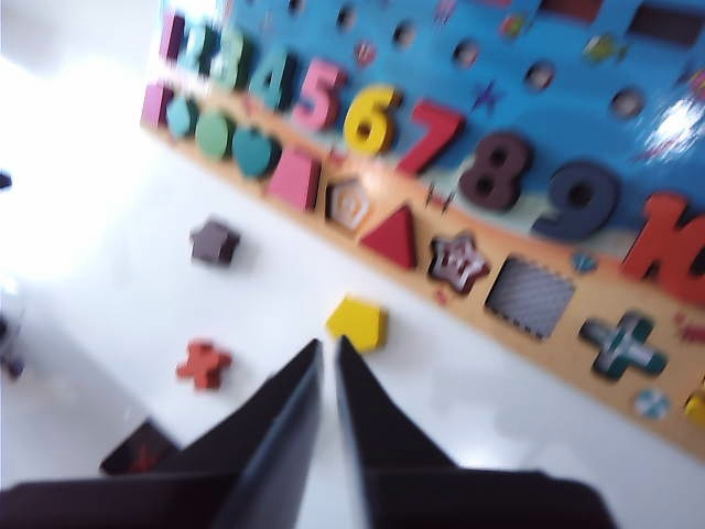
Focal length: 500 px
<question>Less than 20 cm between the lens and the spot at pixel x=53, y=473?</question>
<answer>no</answer>
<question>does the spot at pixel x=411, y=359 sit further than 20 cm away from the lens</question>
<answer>yes</answer>
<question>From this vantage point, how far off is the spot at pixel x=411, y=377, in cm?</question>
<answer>27.2</answer>
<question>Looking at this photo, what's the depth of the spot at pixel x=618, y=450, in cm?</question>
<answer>22.9</answer>
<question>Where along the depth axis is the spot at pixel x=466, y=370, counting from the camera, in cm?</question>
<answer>26.0</answer>
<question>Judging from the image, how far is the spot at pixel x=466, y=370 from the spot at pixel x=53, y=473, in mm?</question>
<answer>337</answer>
